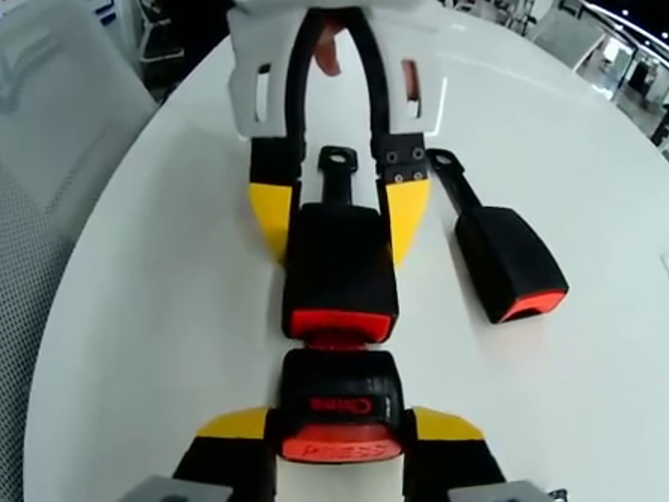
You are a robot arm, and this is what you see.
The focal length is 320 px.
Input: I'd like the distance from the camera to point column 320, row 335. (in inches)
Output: 5.4 in
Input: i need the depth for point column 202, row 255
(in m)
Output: 0.174 m
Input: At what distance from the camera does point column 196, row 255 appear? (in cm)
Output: 17.4 cm
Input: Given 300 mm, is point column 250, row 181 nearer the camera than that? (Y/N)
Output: Y
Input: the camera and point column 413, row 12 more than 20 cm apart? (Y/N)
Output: N
